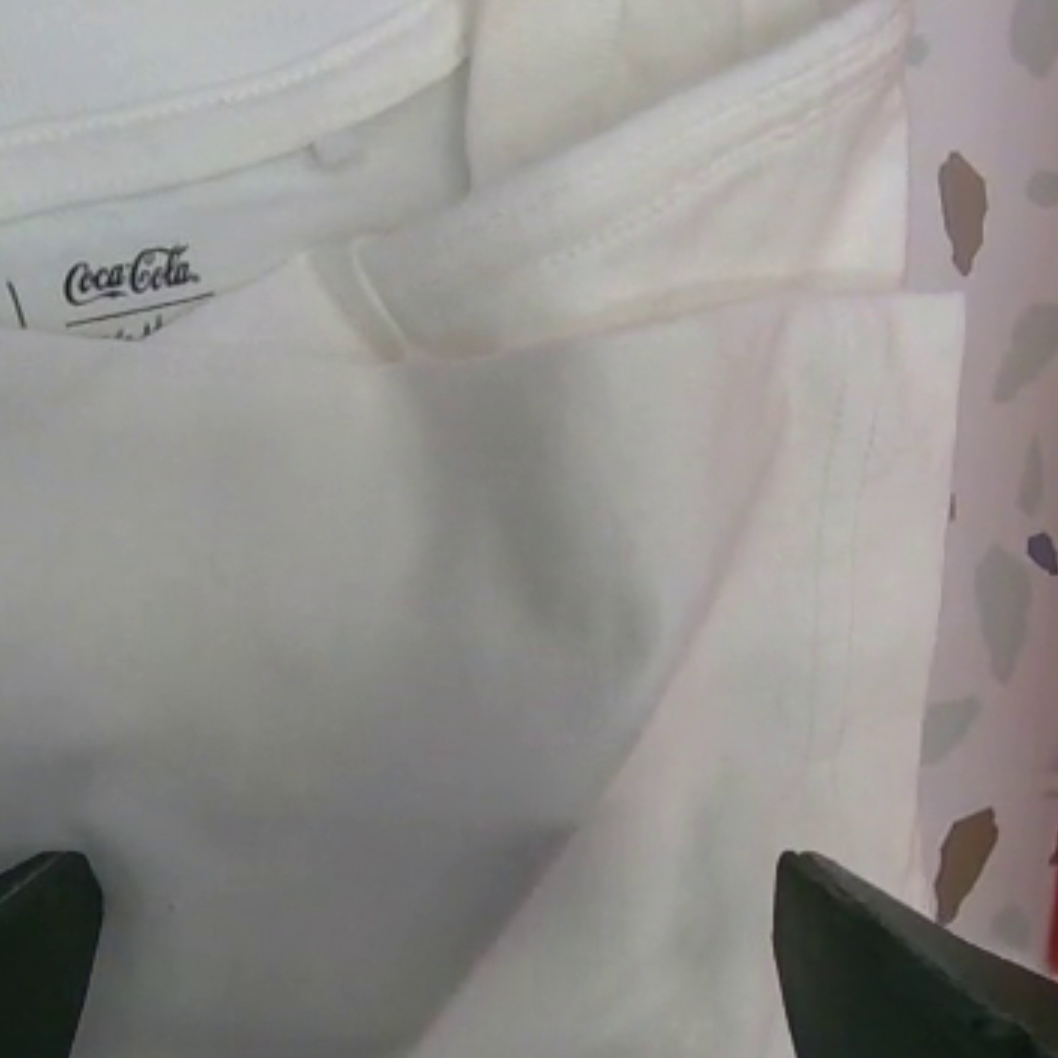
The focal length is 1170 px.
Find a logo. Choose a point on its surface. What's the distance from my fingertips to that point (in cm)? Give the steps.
Where the fingertips would meet: pixel (428, 874), depth ≈ 14.8 cm
Logo: pixel (163, 268), depth ≈ 14.1 cm
Ahead = object depth − fingertip depth = 14.1 − 14.8 = -0.7 cm
Right of the fingertips ≈ -3.2 cm
Down from the fingertips ≈ -7.4 cm
Distance = √(ahead² + right² + down²) = √((-0.7)² + (-3.2)² + (-7.4)²) = 8.1 cm
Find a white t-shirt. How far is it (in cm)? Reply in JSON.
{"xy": [430, 612], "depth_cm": 15.4}
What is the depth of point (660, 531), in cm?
16.1
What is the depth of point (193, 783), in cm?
14.7
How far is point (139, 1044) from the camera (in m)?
0.151
